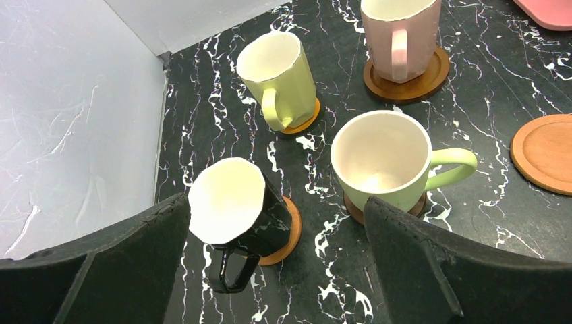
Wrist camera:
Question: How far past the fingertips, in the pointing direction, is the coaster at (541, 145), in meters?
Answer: 0.122 meters.

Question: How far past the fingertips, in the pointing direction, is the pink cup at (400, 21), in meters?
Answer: 0.217 meters.

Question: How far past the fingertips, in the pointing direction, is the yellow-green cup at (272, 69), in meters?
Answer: 0.236 meters.

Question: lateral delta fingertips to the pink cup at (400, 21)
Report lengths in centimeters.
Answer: 12.4 centimeters right.

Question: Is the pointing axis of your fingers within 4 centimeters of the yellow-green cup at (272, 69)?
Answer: No.

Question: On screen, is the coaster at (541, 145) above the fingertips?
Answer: Yes.

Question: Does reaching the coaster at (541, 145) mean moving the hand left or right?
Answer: Right.

